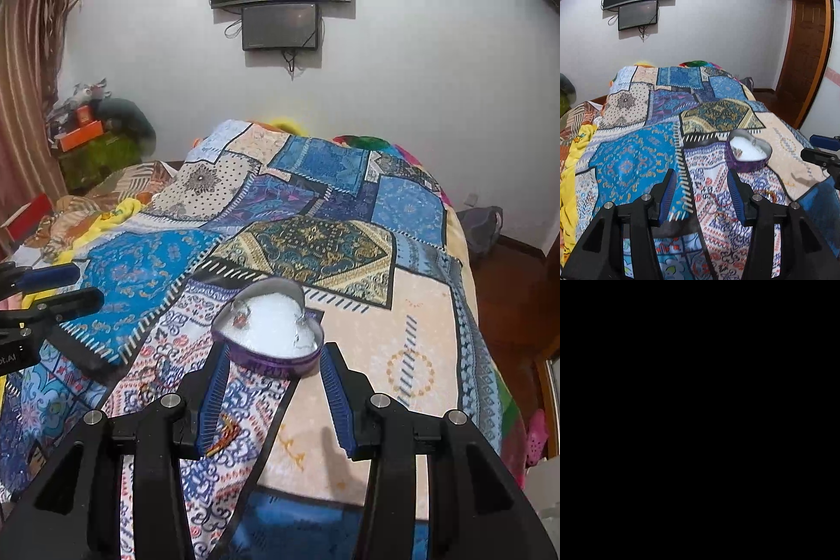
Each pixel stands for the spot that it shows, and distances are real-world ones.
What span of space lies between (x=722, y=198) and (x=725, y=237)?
73 millimetres

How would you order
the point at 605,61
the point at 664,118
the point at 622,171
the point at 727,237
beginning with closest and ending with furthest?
the point at 727,237 → the point at 622,171 → the point at 664,118 → the point at 605,61

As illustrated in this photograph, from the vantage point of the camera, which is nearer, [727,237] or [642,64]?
[727,237]

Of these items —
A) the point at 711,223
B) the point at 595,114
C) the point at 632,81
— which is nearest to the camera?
the point at 711,223

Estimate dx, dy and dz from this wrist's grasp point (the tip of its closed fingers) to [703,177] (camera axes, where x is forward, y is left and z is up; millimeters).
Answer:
(109, -5, -37)

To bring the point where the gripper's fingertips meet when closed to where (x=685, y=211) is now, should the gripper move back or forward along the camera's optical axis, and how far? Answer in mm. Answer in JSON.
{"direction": "forward", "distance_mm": 59}

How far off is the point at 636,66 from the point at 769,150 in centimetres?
80.5

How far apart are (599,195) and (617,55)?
1.413m

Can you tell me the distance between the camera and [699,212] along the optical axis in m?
0.196

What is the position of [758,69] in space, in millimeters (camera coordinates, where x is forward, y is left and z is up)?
(1674, -894, 1065)

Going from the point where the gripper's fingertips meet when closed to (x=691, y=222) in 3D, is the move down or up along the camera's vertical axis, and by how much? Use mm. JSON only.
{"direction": "down", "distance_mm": 97}

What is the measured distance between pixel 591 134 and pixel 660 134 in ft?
1.236

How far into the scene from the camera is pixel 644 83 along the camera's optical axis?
571mm

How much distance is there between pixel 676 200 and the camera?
0.195 m

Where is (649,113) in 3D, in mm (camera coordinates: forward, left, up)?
(491, 199, 103)

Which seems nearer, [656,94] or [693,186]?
[693,186]

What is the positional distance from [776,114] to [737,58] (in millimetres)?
943

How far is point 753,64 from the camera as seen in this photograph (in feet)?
5.192

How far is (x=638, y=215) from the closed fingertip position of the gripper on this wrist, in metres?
0.081

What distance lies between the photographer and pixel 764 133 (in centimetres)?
33.3

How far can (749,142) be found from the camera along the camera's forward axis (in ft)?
0.928

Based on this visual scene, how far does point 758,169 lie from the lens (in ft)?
0.794

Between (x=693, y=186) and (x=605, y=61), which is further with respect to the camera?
(x=605, y=61)

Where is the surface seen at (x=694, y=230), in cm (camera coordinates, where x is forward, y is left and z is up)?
(17.0, 0.9, -14.0)

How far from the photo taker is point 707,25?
3.452 ft

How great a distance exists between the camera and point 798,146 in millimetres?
299

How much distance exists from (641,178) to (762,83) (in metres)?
2.259
